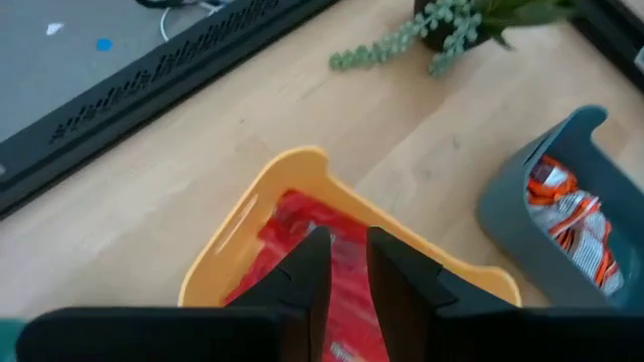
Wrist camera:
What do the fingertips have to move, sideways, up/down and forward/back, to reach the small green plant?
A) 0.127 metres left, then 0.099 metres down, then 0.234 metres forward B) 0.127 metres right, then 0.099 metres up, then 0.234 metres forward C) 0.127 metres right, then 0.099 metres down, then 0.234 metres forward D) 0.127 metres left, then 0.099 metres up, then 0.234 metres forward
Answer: B
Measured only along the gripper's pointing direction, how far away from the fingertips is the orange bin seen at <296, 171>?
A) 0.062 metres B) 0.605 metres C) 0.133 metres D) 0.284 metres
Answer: C
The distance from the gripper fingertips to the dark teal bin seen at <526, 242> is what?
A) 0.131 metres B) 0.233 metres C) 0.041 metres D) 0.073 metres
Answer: B
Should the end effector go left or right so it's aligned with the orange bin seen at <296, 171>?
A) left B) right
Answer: A
